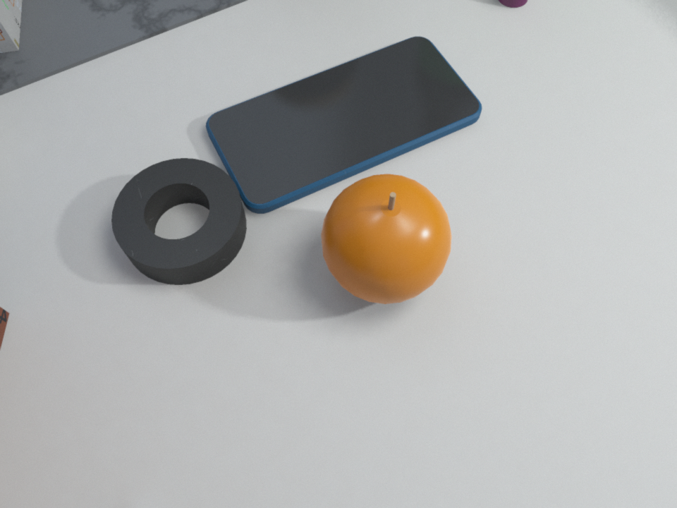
**Question:** Need depth of the phone at [340, 123] from the camera. (in centimeters) Round it.
**Answer:** 32 cm

**Question:** I need to know if the point at [434, 75] is closer than 50 cm to the camera.
**Answer:** yes

**Question:** Find the distance between the point at [472, 31] and the camera. (in centimeters) Round it.
**Answer:** 36 cm

**Question:** Going by depth from the camera, is the point at [190, 329] the nearer one relative to the point at [441, 77]?
**Answer:** yes

**Question:** Which one's nearer, the point at [240, 249] or the point at [364, 224]?
**Answer:** the point at [364, 224]

**Question:** Compute the depth of the point at [370, 215] in camera coordinates. (in centimeters) Round it.
**Answer:** 24 cm

**Question:** how far is it the phone at [340, 123] to the point at [190, 329]
(in centimeters) Round it.
**Answer:** 14 cm

